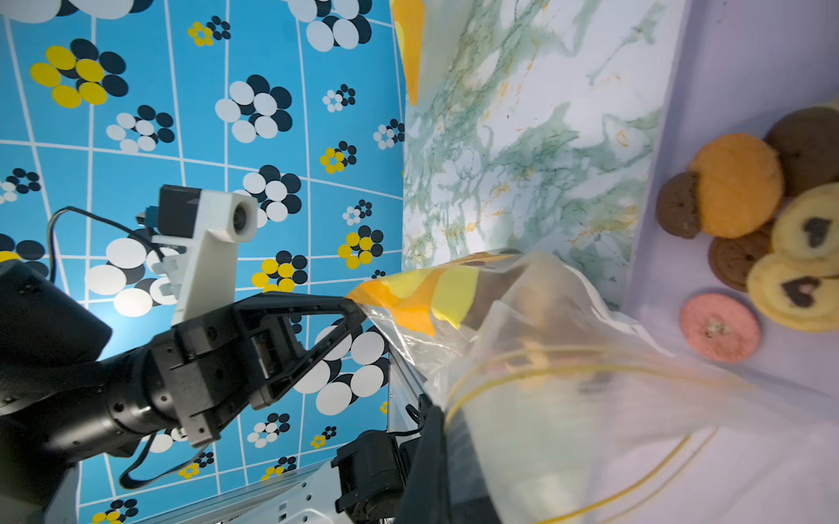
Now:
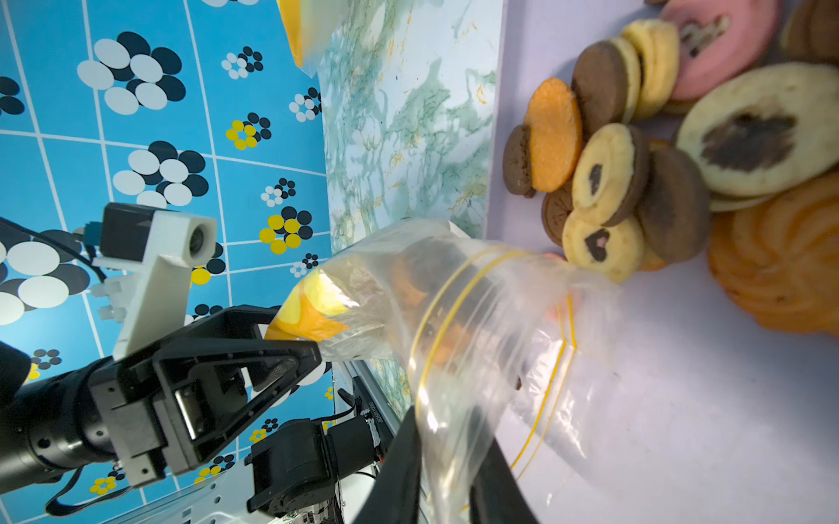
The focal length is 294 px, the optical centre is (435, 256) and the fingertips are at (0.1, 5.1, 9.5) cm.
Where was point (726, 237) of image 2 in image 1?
out of view
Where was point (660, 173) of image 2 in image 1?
out of view
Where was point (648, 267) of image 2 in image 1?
out of view
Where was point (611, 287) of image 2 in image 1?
[816, 332]
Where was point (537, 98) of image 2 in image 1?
[713, 149]
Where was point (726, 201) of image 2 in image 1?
out of view
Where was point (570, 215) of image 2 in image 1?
[760, 260]
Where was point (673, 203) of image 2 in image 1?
out of view
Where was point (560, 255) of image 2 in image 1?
[732, 296]
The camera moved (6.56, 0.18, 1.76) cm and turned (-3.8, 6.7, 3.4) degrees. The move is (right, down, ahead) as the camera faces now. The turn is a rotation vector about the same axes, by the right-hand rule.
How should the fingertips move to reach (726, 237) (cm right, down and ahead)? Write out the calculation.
Match in image 1: out of view, so can't triangulate
Estimated depth ≈ 8.2 cm
Right of the camera = (x − centre x) × depth / focal length = (726 − 435) × 8.2 / 294 = 8.1 cm
Down from the camera = (y − centre y) × depth / focal length = (237 − 256) × 8.2 / 294 = -0.5 cm
Offset = (right, down, depth) − fingertips = (8.1, -0.5, 8.2) − (0.1, 5.1, 9.5) = (8.0, -5.6, -1.3) cm
If I closed now, would that point be between the fingertips? no
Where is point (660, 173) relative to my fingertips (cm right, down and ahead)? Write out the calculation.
Match in image 1: out of view, so can't triangulate
Estimated depth ≈ 8.1 cm
Right of the camera = (x − centre x) × depth / focal length = (660 − 435) × 8.1 / 294 = 6.2 cm
Down from the camera = (y − centre y) × depth / focal length = (173 − 256) × 8.1 / 294 = -2.3 cm
Offset = (right, down, depth) − fingertips = (6.2, -2.3, 8.1) − (0.1, 5.1, 9.5) = (6.1, -7.4, -1.4) cm
If I closed now, would that point be between the fingertips? no
